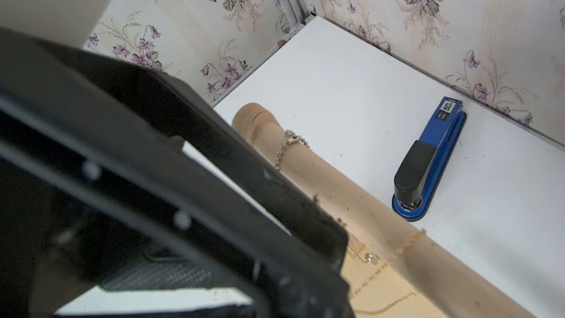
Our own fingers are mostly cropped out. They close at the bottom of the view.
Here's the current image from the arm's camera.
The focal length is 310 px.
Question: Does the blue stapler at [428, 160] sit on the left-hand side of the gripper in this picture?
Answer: No

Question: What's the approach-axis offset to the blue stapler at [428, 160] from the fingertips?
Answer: 235 mm

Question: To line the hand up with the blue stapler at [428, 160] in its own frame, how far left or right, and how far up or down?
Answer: Right by 125 mm and down by 86 mm

